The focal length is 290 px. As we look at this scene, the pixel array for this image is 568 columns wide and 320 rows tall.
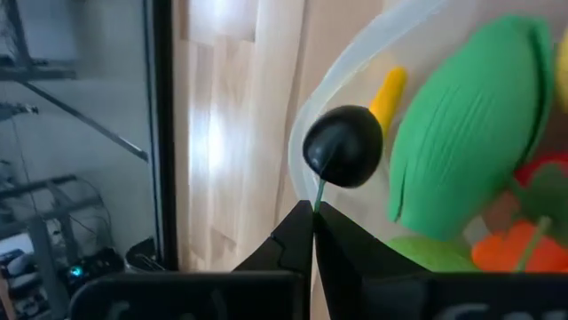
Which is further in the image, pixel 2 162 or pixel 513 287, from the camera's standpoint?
pixel 2 162

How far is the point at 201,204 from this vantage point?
1.079 ft

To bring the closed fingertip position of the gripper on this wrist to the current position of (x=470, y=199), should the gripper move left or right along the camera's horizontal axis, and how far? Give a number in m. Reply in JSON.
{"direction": "right", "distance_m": 0.069}

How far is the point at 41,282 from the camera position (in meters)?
2.724

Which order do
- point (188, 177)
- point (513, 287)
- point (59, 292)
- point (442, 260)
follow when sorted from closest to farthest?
point (513, 287) → point (442, 260) → point (188, 177) → point (59, 292)

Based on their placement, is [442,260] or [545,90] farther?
[442,260]

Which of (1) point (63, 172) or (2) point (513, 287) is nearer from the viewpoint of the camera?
(2) point (513, 287)

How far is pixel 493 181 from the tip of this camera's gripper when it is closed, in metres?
0.076

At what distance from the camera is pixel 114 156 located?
227.6 cm

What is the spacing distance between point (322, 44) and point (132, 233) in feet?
8.850

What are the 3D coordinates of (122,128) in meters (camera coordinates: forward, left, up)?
(2.116, 1.220, 0.253)

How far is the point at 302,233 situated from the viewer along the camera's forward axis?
0.076 m

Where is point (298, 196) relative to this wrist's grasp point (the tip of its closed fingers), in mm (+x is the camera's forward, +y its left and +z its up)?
(135, 0, -9)

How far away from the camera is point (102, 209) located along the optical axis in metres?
2.705

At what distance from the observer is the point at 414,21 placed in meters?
0.163

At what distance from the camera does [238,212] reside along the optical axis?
296 mm

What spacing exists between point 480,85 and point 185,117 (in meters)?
0.265

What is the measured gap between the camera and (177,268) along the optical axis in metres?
0.375

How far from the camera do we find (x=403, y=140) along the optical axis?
0.427 ft

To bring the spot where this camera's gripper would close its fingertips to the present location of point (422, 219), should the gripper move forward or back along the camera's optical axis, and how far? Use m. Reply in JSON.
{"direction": "forward", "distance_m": 0.023}

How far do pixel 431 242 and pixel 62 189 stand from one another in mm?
3834

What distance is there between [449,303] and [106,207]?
311.2 centimetres

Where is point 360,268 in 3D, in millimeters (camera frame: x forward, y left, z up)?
(59, -15, -22)

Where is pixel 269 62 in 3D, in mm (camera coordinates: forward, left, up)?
(229, 14, 80)

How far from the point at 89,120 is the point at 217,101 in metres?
2.689

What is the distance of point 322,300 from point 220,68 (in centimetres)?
23.0

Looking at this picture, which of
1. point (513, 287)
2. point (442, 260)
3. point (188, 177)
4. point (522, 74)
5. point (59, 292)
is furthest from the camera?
point (59, 292)
